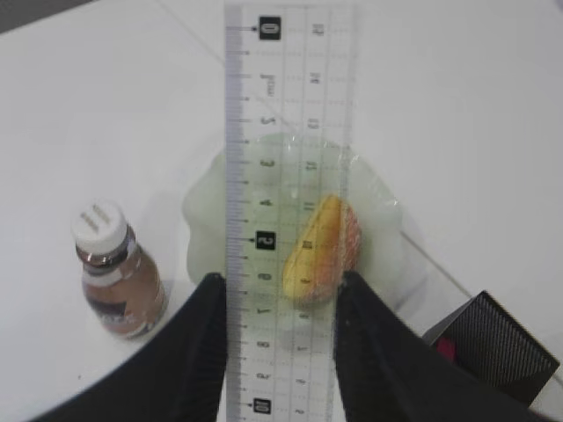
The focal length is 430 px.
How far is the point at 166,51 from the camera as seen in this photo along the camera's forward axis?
2.055ft

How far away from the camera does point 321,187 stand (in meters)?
0.113

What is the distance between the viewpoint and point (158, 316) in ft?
1.280

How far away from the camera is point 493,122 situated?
0.601m

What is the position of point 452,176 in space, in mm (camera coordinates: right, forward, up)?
(212, 543, 22)

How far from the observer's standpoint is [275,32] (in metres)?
0.107

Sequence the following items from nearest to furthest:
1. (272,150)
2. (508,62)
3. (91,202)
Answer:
1. (272,150)
2. (91,202)
3. (508,62)

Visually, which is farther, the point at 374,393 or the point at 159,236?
the point at 159,236

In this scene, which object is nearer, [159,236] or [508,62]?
[159,236]

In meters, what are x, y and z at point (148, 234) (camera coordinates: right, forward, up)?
(-0.143, 0.458, -0.043)

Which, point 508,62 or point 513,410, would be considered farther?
point 508,62

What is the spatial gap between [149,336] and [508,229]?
1.348 feet

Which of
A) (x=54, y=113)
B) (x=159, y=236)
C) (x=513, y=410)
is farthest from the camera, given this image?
(x=54, y=113)

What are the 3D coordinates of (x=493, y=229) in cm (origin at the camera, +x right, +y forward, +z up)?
(24.5, 50.7, -4.2)

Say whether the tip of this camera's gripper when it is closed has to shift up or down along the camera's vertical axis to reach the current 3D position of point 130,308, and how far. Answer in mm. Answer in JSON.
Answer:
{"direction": "down", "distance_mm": 63}

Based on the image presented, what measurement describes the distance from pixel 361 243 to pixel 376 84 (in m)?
0.274

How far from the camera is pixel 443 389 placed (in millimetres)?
67

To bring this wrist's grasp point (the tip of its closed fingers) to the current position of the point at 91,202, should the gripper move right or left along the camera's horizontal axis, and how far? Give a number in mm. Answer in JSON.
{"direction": "left", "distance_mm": 125}

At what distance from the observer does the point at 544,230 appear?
513 millimetres

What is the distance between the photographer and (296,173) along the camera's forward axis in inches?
4.42

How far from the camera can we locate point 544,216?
1.721 ft

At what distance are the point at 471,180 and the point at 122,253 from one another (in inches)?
16.88

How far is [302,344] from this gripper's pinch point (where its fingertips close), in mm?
20

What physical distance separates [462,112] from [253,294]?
0.568 meters

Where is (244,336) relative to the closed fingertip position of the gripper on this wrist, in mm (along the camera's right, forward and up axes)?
(-10, 4, -16)

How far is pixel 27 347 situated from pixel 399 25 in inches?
26.06

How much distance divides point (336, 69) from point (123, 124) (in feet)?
1.601
